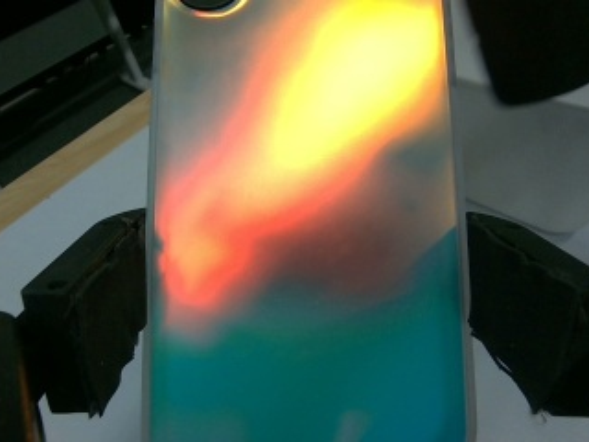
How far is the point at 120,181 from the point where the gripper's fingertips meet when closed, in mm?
292

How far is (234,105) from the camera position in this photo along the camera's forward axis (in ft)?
0.28

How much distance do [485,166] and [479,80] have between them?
57mm

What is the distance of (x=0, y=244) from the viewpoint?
32.3cm

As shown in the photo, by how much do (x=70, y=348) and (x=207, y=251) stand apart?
0.104 feet

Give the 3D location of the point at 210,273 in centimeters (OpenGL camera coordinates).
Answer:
(-1.8, -1.1, -8.5)

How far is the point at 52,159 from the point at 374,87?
44.7 cm

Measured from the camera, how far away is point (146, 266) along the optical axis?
8.6 centimetres

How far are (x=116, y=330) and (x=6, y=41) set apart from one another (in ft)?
5.60

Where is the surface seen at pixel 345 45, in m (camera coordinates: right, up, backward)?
(0.011, 0.038, -0.088)

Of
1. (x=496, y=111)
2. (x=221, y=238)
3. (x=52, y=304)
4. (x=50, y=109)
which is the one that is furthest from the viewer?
(x=50, y=109)

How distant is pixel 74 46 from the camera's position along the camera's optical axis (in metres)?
1.50

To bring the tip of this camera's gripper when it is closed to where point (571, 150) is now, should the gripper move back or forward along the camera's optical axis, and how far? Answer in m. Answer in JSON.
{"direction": "forward", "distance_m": 0.098}

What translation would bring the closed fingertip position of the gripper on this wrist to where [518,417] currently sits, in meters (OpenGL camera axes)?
(0.105, -0.087, -0.084)

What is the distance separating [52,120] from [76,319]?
1.98 meters

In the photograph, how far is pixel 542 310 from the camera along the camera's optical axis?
0.07 metres

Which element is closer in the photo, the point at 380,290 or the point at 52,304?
the point at 52,304

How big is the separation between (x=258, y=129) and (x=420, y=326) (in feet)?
0.18

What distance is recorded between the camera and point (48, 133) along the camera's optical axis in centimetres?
162.5

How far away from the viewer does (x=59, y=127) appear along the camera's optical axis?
1642mm

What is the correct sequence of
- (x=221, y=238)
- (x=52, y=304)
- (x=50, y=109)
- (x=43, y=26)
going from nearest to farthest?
(x=52, y=304), (x=221, y=238), (x=43, y=26), (x=50, y=109)

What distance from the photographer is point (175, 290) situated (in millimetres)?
84

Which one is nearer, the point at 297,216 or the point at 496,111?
the point at 297,216

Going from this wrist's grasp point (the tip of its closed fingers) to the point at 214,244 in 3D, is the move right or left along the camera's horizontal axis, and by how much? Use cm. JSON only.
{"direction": "left", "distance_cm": 1.9}

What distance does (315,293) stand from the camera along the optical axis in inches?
3.36

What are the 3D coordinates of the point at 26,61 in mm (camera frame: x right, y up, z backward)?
(-983, 585, -1393)

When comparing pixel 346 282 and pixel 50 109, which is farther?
pixel 50 109
